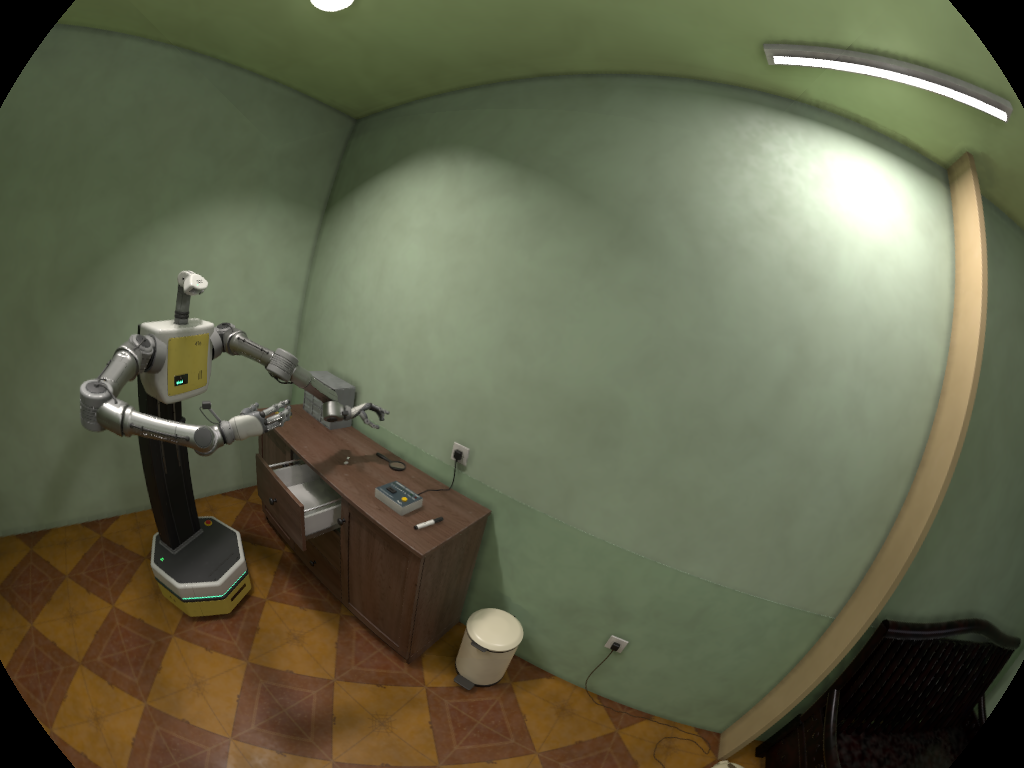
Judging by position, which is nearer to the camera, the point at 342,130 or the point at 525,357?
the point at 525,357

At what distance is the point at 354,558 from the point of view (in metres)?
1.290

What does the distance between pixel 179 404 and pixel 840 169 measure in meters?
2.792

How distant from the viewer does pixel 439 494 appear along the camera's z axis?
4.790 feet

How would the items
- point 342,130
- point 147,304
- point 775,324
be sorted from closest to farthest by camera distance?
point 775,324, point 147,304, point 342,130

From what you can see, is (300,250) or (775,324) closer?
(775,324)

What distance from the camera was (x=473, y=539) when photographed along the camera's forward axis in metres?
1.399

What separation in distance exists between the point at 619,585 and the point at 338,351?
1.913 m

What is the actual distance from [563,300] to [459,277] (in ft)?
1.621

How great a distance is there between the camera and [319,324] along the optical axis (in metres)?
2.016

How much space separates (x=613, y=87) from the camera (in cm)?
106.4

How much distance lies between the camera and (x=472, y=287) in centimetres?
143.6

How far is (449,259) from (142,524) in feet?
8.181

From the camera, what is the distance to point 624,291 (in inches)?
45.03

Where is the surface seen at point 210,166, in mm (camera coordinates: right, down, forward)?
(-1706, -1231, 1178)

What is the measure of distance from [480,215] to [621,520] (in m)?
1.367

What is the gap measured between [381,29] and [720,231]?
1.668 m

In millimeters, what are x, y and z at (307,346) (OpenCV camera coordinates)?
(-1393, -256, 2102)

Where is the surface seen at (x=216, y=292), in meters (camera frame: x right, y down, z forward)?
(-1.773, -0.549, 1.527)

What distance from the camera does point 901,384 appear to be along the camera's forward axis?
660 mm

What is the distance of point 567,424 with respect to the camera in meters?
1.273

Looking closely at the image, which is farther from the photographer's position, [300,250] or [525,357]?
[300,250]

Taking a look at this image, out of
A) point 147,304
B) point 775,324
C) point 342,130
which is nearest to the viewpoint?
point 775,324
